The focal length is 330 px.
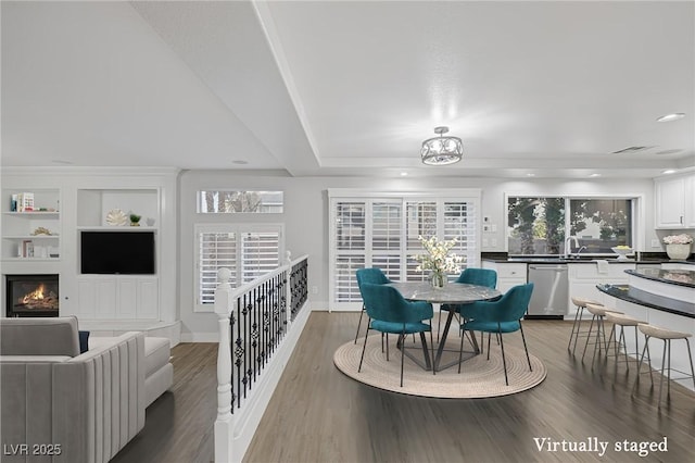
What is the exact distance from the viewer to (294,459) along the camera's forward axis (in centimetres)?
208

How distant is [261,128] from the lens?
308 centimetres

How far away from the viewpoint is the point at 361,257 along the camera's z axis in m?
5.77

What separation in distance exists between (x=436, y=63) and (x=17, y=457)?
3.47m

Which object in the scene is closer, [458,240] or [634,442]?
[634,442]

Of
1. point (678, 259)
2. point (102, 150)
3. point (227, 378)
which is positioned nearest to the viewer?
point (227, 378)

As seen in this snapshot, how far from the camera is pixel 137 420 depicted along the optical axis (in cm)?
238

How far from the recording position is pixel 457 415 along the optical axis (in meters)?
2.55

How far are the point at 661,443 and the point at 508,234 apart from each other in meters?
4.21

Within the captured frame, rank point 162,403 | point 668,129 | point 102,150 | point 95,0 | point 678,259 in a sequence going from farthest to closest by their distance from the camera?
point 678,259 > point 102,150 > point 668,129 > point 162,403 > point 95,0

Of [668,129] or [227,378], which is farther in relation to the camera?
[668,129]

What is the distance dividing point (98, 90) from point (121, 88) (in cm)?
20

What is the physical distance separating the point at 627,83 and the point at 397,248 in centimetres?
375

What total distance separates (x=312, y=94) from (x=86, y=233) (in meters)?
4.79

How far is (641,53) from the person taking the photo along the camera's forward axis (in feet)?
6.98

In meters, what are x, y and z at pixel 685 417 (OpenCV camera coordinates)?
(2.58, 1.42, 2.53)

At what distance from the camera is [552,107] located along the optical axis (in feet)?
9.91

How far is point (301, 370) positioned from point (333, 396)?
66 cm

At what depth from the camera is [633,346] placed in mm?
3807

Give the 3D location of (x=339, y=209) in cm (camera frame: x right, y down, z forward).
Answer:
(-14, -39, 577)

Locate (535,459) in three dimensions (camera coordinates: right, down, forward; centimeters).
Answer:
(118, 142, 207)

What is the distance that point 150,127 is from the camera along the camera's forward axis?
3.44 metres
